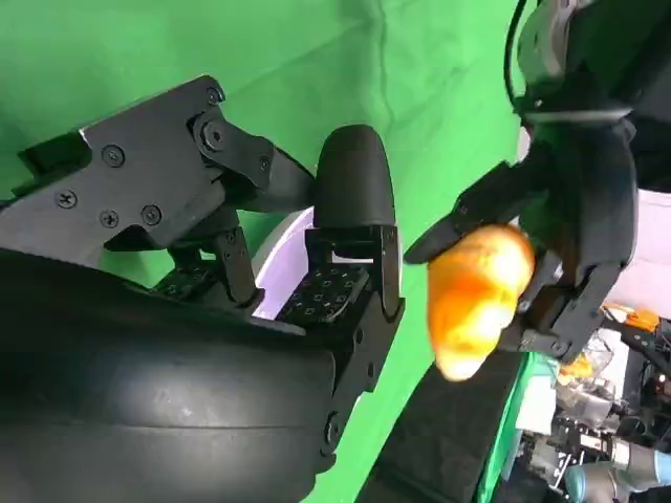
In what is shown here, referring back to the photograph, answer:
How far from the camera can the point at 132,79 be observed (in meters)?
0.145

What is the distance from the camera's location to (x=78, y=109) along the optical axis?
0.131 metres

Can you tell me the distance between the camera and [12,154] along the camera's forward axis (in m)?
0.119

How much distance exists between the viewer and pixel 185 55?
16.0 centimetres

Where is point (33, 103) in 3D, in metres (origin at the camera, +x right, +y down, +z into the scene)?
(-0.090, -0.044, 0.120)

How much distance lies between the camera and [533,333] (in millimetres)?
179

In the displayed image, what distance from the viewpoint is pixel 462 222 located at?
0.185 m

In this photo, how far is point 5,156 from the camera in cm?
11.8

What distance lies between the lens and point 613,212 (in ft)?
0.466

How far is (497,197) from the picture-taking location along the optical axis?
0.181 meters
